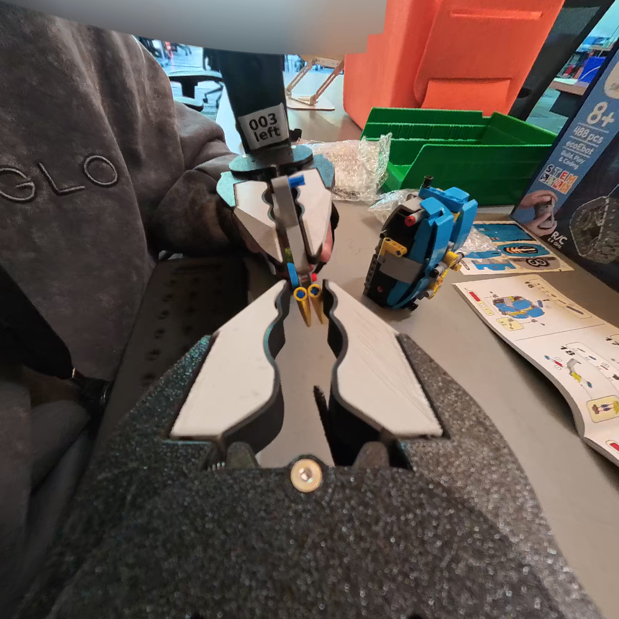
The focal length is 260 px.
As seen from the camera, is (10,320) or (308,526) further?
(10,320)

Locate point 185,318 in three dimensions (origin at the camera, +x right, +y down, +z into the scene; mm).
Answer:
(-113, 8, 238)

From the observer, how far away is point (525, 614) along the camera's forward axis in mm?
36

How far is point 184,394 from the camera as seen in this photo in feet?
0.24

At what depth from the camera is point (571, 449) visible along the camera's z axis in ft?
0.67

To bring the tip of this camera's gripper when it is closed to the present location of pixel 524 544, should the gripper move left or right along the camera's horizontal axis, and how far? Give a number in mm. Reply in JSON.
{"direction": "right", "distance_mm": 39}

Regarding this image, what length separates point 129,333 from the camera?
0.756 ft

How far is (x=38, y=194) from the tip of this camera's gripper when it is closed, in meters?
0.19

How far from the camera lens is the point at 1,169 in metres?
0.16

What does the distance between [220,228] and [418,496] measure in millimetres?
314

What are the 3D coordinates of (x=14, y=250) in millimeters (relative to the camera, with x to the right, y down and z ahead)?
(-187, -37, 165)

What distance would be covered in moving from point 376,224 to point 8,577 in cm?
46.0

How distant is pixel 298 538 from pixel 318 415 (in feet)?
0.56

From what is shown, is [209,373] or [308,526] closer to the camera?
[308,526]

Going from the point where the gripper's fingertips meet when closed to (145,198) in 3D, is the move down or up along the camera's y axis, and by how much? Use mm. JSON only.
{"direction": "up", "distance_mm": 111}

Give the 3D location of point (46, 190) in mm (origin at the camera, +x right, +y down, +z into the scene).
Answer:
(-179, -81, 177)

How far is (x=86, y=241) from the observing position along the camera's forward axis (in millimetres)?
201

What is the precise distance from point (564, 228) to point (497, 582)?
507mm

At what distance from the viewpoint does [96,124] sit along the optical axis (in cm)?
19.9

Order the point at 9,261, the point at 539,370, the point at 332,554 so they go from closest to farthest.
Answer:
the point at 332,554 → the point at 9,261 → the point at 539,370

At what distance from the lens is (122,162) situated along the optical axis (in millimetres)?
222

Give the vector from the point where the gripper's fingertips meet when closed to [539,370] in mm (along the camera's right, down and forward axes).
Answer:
(222, 74, 98)

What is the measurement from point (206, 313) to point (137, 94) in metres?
0.23

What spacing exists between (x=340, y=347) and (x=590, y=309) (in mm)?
388

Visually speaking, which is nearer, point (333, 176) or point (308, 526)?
point (308, 526)

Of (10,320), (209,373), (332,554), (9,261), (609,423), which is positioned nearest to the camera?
(332,554)

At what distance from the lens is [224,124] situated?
0.69 meters
